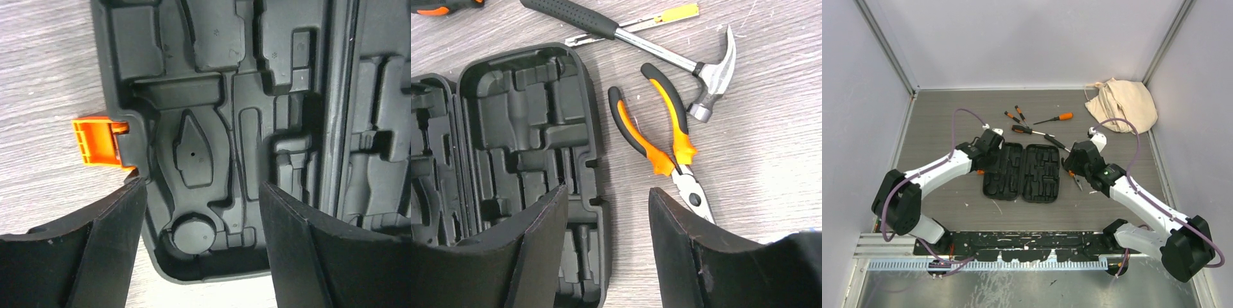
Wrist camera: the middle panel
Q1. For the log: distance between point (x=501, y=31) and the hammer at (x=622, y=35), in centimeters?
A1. approximately 14cm

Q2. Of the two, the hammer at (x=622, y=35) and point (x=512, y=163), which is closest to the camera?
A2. the hammer at (x=622, y=35)

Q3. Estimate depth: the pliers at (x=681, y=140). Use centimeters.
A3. approximately 22cm

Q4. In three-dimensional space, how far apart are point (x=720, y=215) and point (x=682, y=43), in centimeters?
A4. approximately 15cm

